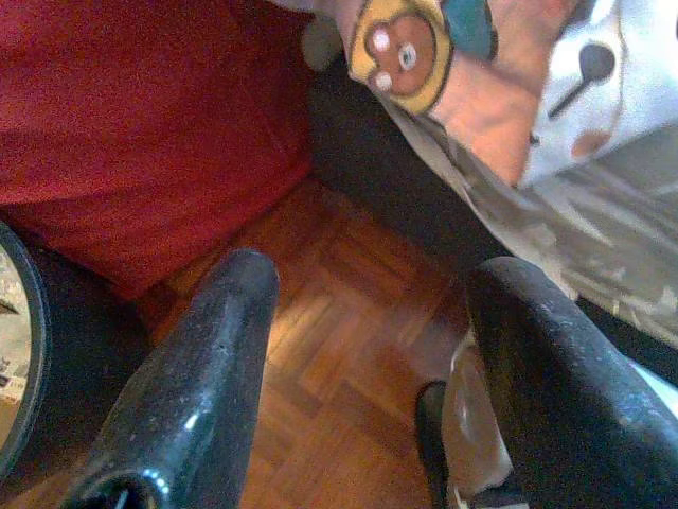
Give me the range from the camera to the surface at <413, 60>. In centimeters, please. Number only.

25.1

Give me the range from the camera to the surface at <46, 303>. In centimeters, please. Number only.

31.7

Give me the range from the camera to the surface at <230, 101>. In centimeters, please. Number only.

42.5

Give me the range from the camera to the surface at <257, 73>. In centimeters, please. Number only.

43.7

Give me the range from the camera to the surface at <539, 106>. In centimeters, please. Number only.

18.5

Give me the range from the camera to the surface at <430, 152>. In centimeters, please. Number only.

35.5

